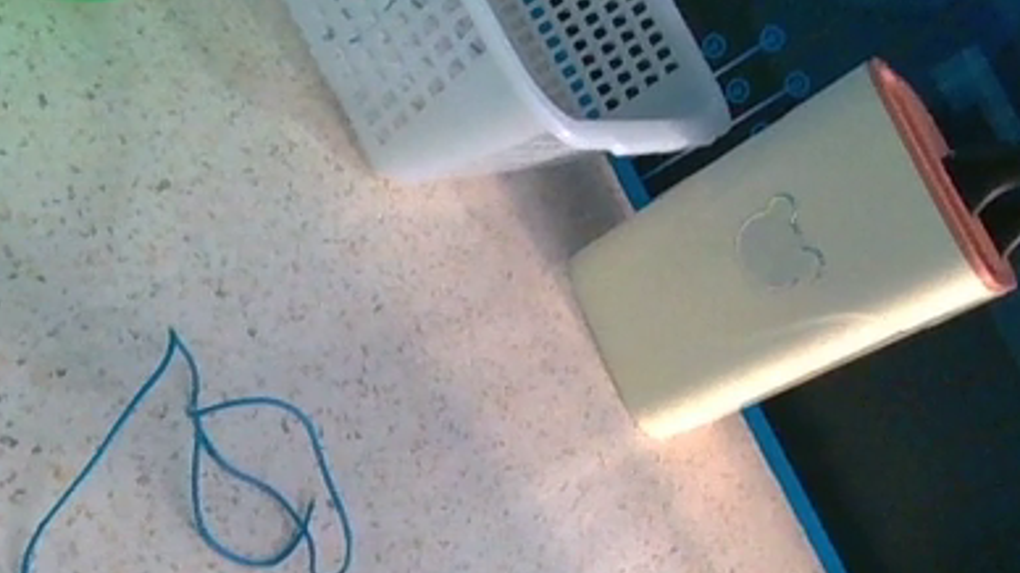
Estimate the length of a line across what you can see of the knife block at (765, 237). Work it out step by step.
True span ≈ 12.4 cm
Opposite edges: (724, 158), (834, 367)
Apparent span = √((834 − 724)² + (367 − 158)²) = 236 px
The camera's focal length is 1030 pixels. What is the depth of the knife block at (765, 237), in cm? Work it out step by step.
Depth = focal length × true span / apparent span = 1030 × 12.4 / 236 = 54.1 cm
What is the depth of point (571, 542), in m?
0.47
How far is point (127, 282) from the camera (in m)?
0.33
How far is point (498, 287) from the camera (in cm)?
51.9
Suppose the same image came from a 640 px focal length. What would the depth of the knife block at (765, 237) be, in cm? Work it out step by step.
Depth = focal length × true span / apparent span = 640 × 12.4 / 236 = 33.6 cm
